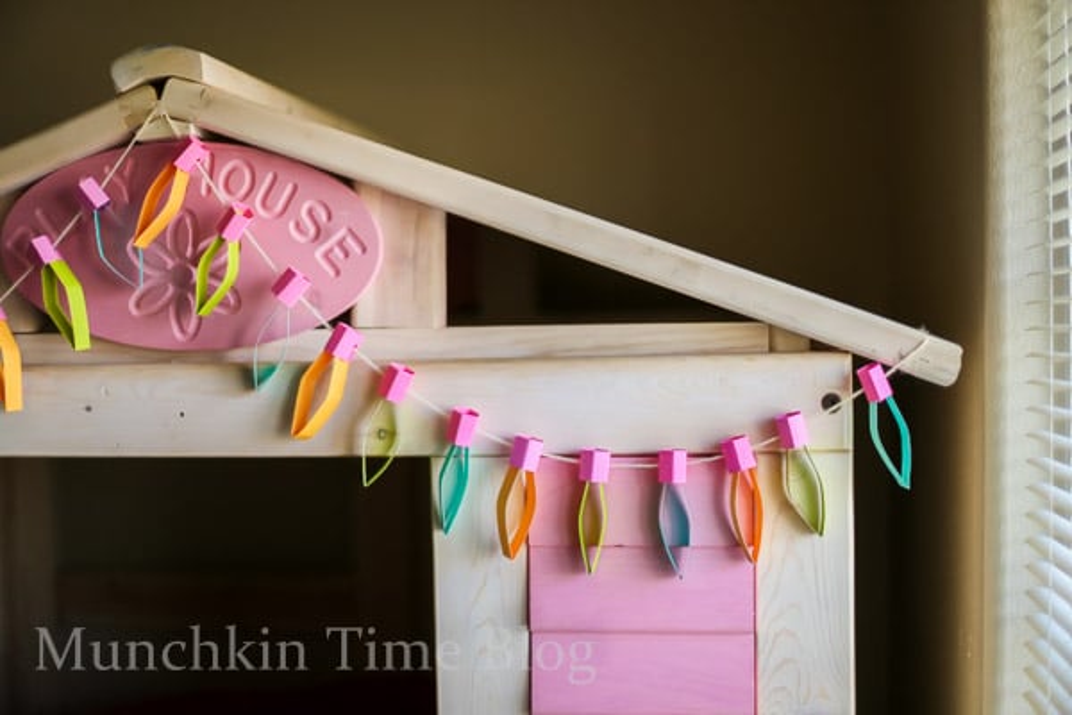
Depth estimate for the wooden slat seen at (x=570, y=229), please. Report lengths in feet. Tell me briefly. The camera sees the wooden slat seen at (x=570, y=229) at a depth of 4.6 feet.
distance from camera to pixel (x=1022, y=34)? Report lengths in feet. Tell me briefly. Seen from the camera, pixel (x=1022, y=34) lies at a depth of 4.6 feet.
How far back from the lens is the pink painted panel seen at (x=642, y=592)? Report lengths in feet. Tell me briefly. Along the camera's viewing axis, the pink painted panel seen at (x=642, y=592) is 4.7 feet out.
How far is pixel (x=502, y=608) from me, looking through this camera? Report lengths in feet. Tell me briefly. From where the picture was taken, pixel (x=502, y=608) is about 4.7 feet away.
